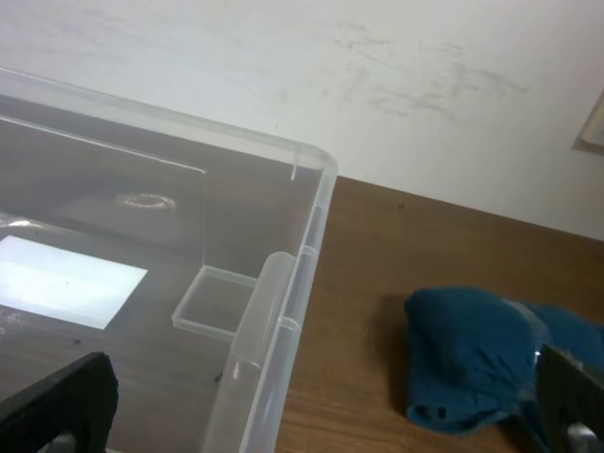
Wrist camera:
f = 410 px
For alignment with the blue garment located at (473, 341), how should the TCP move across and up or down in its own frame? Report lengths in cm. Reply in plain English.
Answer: Go 10.5 centimetres to the right and 10.6 centimetres down.
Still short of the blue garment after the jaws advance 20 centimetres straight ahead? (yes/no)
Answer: no
